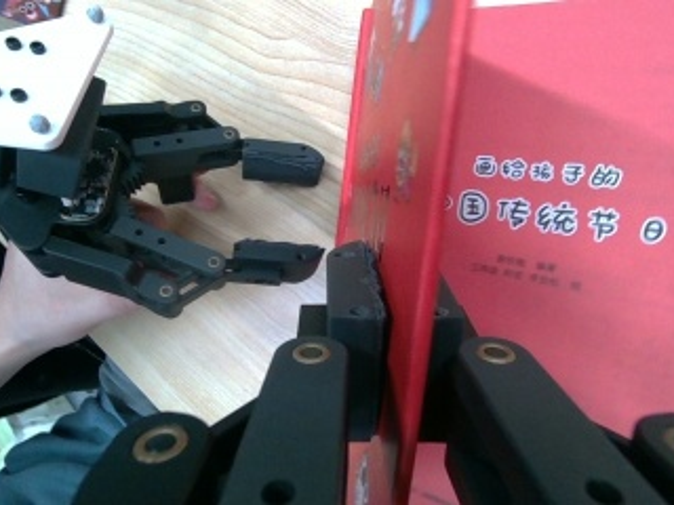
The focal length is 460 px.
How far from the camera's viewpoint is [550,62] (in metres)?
0.185

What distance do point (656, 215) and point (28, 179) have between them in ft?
0.755

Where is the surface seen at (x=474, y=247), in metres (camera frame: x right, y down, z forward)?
(0.062, -0.002, 0.205)

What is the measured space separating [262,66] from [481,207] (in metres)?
0.147

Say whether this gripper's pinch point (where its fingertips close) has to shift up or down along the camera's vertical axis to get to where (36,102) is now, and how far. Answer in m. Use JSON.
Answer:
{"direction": "up", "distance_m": 0.057}

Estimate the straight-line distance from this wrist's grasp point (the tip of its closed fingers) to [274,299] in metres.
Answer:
0.161

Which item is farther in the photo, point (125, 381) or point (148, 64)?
point (125, 381)

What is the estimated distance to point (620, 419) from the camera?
0.600ft

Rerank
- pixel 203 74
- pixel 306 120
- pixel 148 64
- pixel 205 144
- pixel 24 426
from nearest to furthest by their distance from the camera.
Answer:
pixel 205 144, pixel 306 120, pixel 203 74, pixel 148 64, pixel 24 426

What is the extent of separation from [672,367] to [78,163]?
0.770 feet

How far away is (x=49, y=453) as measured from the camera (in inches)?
14.36

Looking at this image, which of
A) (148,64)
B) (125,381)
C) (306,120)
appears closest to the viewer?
(306,120)

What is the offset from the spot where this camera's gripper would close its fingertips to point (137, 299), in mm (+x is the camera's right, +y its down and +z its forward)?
(-89, 13, 72)

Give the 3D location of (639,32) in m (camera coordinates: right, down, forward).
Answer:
(0.114, -0.083, 0.171)

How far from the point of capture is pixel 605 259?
18.2 centimetres

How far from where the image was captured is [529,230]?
194 millimetres

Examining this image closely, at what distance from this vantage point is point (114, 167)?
20.1 cm

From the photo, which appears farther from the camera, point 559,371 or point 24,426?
point 24,426

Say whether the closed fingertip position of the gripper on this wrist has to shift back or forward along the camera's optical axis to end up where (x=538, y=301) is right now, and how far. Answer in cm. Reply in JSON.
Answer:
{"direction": "forward", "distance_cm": 8.2}

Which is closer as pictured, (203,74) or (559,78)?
(559,78)

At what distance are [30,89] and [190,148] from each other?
70mm

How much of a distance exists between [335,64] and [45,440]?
1.232 feet

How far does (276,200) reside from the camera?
26.0 centimetres

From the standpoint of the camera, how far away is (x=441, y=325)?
0.243ft

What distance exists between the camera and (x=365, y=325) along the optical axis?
0.077 m

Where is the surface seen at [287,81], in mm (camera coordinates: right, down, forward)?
(-27, -94, 251)

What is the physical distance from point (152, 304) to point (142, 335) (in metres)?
0.161
